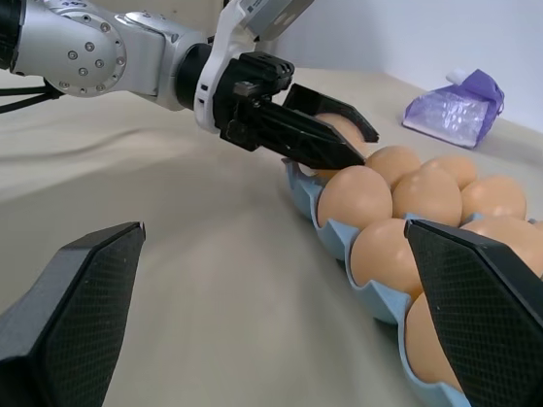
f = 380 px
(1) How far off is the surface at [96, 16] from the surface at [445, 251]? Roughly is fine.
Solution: Best guess: 25 centimetres.
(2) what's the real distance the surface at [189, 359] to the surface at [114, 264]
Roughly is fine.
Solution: 9 centimetres
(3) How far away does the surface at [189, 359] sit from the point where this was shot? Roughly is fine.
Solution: Roughly 16 centimetres.
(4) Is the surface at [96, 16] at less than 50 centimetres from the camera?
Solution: yes
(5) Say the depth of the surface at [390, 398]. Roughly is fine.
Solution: It's 16 centimetres away.
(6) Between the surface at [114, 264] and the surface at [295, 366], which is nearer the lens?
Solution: The surface at [114, 264] is closest.
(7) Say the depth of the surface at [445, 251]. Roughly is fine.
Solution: Maybe 9 centimetres.
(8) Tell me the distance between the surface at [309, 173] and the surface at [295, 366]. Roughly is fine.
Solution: About 13 centimetres.
